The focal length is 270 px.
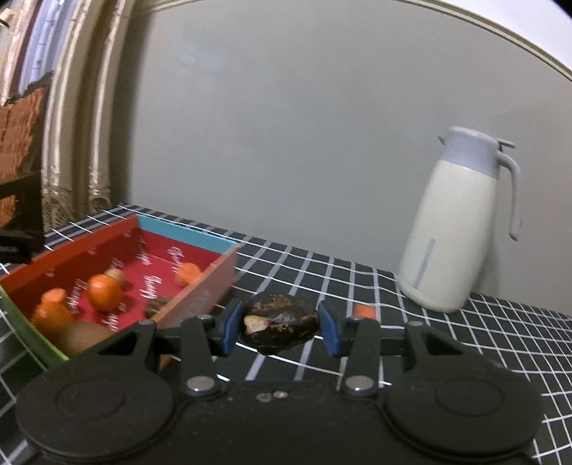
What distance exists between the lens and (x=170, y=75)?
0.500 meters

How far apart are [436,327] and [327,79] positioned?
1.429 ft

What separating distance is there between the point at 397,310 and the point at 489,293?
0.280 metres

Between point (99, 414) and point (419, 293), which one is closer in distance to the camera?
point (99, 414)

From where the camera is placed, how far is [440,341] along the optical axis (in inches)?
2.84

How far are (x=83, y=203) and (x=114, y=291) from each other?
0.517 meters

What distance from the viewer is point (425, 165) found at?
0.414 meters

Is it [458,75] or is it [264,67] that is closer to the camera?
[458,75]

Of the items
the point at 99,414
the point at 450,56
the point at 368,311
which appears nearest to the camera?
the point at 99,414

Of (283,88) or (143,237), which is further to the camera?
(283,88)

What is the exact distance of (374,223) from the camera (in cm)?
46.6

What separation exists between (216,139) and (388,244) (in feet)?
1.294

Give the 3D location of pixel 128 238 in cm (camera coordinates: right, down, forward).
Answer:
(-21.8, 0.7, 32.8)

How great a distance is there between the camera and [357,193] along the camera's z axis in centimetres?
46.2

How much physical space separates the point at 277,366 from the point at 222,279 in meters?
0.115

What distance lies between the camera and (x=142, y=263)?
0.328 meters

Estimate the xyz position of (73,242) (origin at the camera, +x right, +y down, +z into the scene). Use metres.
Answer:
(-0.240, 0.009, 0.234)

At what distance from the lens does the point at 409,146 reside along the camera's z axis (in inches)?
16.30

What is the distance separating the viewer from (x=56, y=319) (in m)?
0.149

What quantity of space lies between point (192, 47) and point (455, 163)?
0.564m

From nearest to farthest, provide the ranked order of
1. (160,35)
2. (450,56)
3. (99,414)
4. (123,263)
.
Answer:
(99,414), (123,263), (450,56), (160,35)

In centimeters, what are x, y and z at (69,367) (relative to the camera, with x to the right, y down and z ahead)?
(-5.9, 3.6, 4.8)

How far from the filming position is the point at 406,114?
1.314 ft
